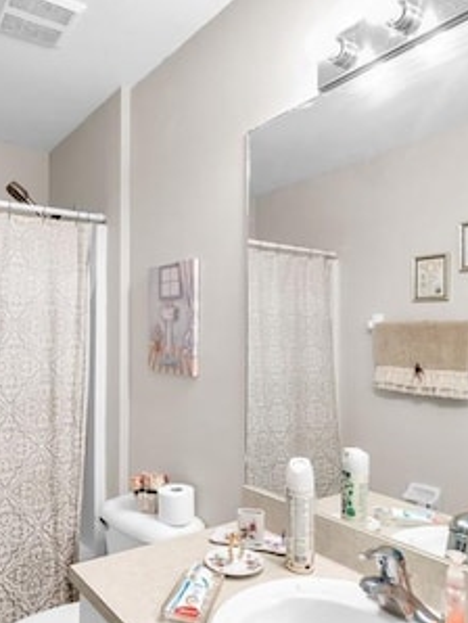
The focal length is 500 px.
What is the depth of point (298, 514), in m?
1.13
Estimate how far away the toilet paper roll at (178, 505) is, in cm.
163.9
